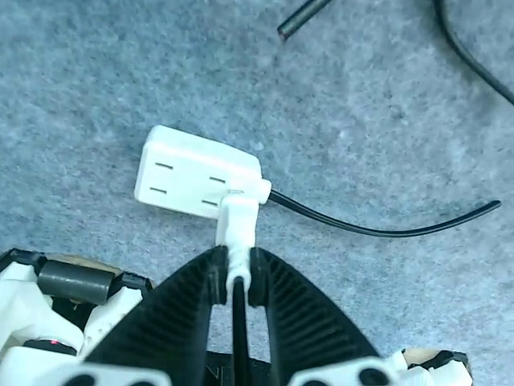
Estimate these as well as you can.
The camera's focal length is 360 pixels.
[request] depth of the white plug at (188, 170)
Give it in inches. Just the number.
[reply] 6
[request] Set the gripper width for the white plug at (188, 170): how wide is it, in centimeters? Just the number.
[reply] 3
